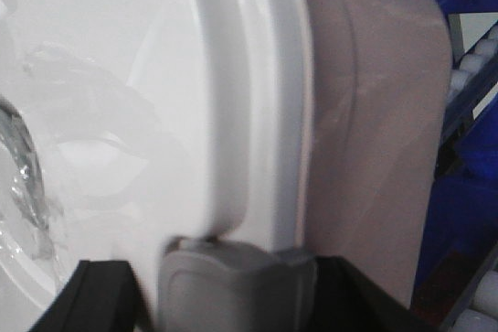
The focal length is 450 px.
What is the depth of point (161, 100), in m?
0.10
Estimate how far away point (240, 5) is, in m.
0.08
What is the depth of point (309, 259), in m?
0.10
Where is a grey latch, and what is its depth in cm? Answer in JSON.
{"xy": [235, 301], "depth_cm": 8.5}
